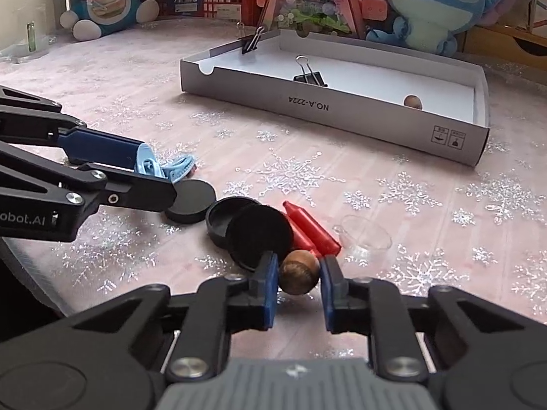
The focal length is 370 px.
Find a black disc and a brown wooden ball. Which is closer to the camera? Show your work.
Black disc: at (191, 199), depth ≈ 21.2 cm
Brown wooden ball: at (299, 271), depth ≈ 13.8 cm
Depths: 13.8 < 21.2
Answer: brown wooden ball
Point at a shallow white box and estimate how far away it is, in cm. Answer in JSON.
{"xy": [352, 105], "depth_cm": 29.8}
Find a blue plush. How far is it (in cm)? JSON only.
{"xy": [434, 1], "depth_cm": 43.2}
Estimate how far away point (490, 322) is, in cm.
7.0
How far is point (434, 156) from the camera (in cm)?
28.7
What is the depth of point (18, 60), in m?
0.520
